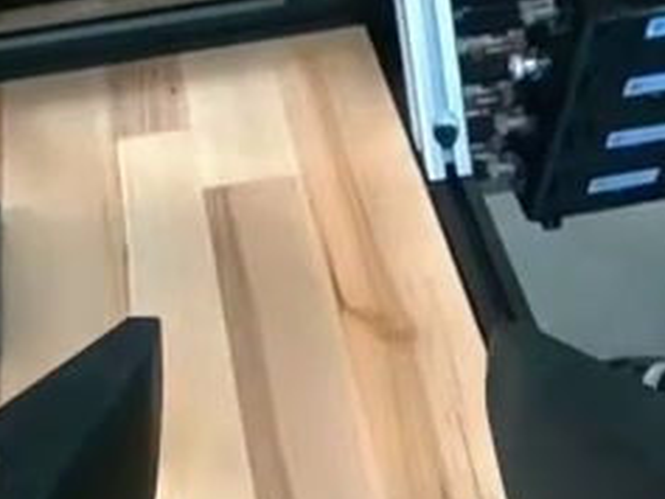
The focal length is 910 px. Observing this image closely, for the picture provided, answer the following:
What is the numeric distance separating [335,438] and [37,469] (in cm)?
26.4

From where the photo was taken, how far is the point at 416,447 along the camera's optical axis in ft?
1.071

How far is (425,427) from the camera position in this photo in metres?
0.331

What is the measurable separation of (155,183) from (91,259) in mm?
46

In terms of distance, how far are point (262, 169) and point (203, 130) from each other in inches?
1.42

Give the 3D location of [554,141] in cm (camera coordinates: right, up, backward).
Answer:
(12.7, 6.3, -54.0)

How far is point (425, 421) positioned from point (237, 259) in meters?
0.100

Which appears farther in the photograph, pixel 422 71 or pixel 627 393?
pixel 422 71

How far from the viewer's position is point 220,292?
36.1 cm

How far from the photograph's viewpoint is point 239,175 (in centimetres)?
39.6

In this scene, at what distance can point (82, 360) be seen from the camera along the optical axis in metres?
0.092

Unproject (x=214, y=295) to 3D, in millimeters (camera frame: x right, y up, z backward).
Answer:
(-48, -18, -360)

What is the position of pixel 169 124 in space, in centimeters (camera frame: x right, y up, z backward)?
(-7.5, 5.7, -41.1)

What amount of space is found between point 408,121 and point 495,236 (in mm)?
72

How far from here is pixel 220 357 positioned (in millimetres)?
344

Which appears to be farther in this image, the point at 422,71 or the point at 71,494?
the point at 422,71

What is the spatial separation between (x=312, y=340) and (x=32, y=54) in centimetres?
19.6

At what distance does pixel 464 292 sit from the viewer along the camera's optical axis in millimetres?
365

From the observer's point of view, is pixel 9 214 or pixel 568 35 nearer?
pixel 9 214

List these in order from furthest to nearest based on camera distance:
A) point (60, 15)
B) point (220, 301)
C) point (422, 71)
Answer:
1. point (60, 15)
2. point (422, 71)
3. point (220, 301)

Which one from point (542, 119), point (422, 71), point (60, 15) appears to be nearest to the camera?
point (422, 71)

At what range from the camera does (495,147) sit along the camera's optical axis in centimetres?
56.7

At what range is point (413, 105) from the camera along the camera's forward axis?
403mm
